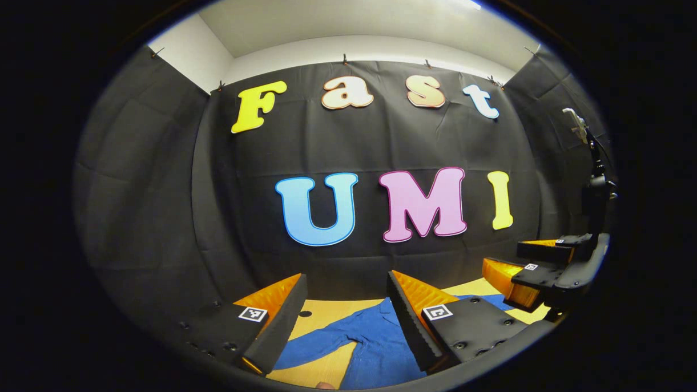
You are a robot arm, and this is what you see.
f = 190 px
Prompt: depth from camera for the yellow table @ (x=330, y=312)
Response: 0.580 meters.

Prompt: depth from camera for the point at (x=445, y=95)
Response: 0.701 meters.

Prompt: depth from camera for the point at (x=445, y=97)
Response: 0.699 meters.

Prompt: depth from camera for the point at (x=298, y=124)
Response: 0.732 meters.

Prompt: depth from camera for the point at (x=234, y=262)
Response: 0.700 meters.

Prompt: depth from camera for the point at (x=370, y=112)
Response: 0.722 meters.

